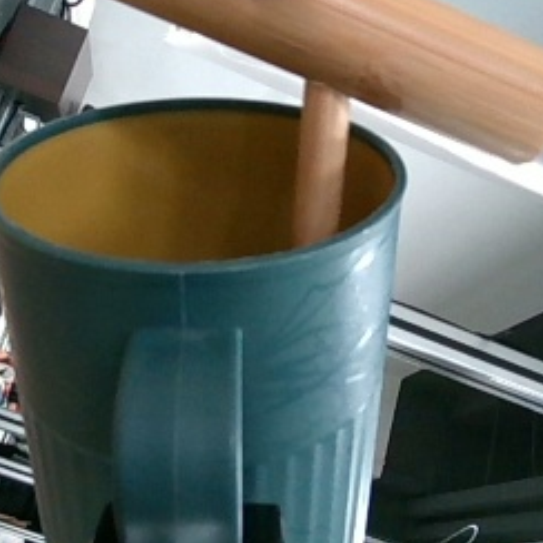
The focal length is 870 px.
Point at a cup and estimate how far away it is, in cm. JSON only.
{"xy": [152, 270], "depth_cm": 12.6}
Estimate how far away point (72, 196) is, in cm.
17.7
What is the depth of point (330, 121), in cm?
17.0
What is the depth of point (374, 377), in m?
0.157
